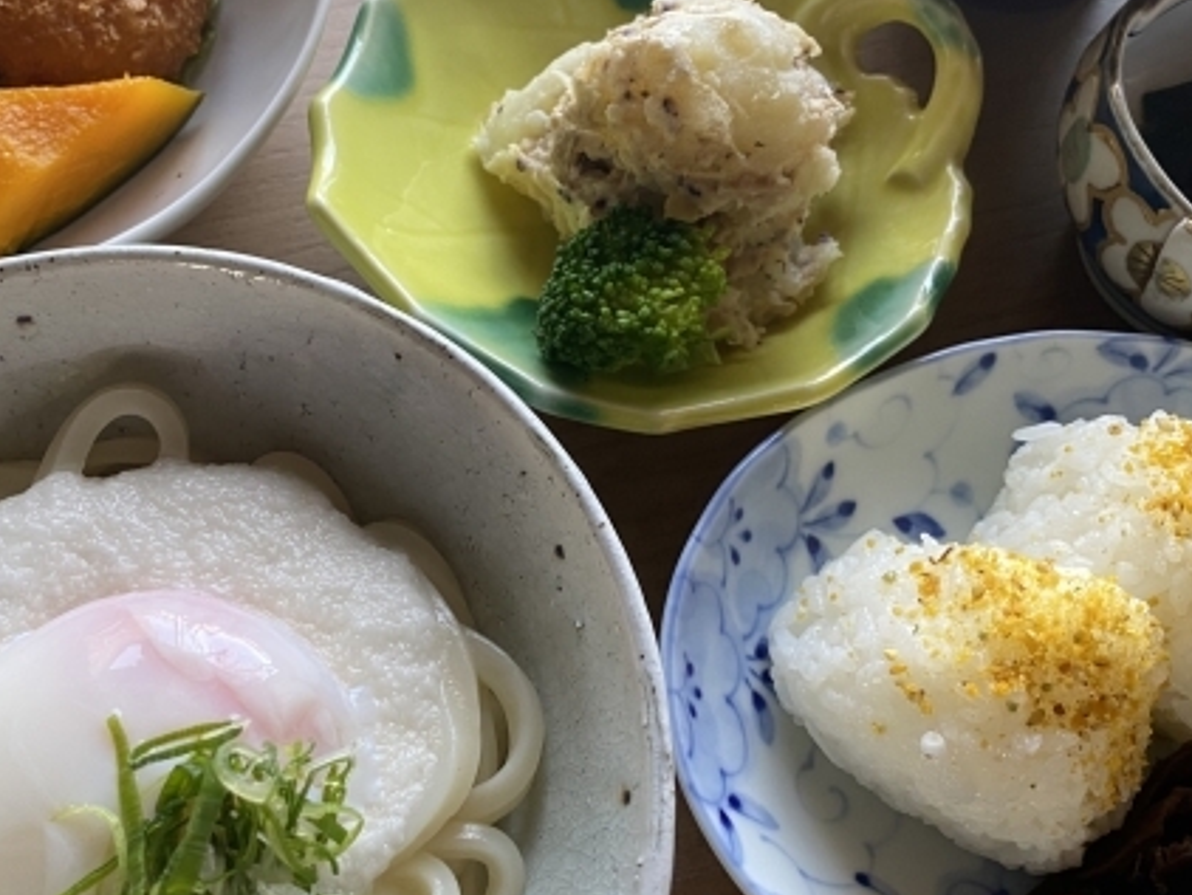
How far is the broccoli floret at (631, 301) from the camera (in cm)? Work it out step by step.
Edges: (542, 292), (723, 292)
True size ≈ 3.7 cm
Apparent size = 723 - 542 = 181 px
Focal length ≈ 1600 px
Distance = focal length × true size / apparent size = 1600 × 3.7 / 181 = 32.7 cm
